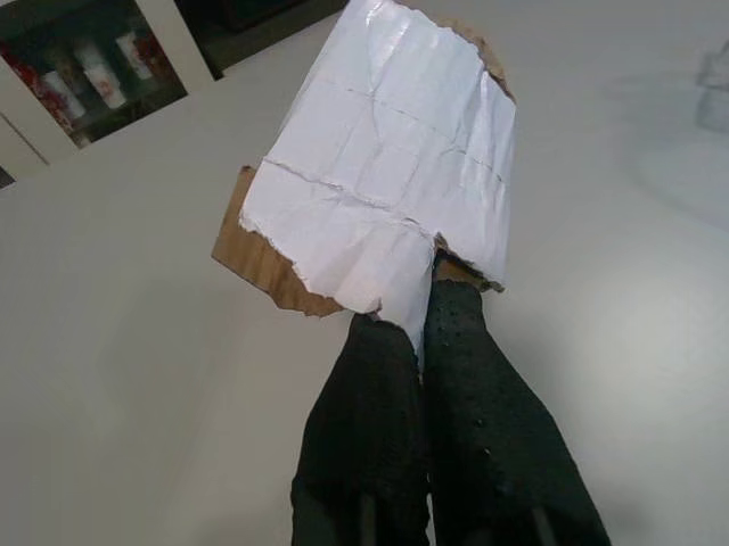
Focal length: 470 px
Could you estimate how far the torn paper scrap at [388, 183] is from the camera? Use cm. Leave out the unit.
9.7

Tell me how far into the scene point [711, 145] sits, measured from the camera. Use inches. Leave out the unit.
11.3

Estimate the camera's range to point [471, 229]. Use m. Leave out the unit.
0.099

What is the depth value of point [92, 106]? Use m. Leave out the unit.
0.913

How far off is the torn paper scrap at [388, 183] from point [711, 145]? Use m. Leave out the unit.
0.291

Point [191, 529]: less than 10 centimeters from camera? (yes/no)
no

